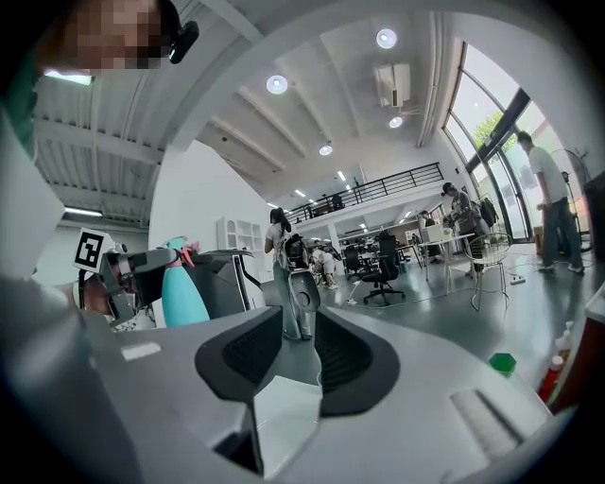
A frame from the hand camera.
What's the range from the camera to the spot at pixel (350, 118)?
It's 172.0 inches away.

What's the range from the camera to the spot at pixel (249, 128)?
It's 175.1 inches away.

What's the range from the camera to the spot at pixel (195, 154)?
It's 81.5 inches away.

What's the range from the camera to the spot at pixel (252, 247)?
It's 115.2 inches away.

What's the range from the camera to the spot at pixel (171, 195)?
It's 49.2 inches away.

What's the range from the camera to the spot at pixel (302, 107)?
It's 157.0 inches away.

